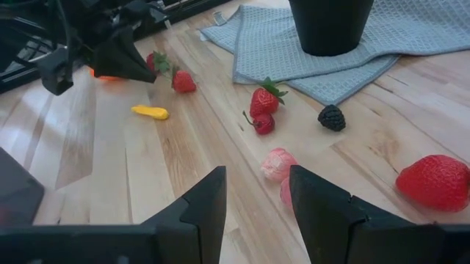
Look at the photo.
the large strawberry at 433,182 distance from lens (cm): 16
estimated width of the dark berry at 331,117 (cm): 3
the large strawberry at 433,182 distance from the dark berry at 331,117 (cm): 10
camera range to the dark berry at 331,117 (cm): 23
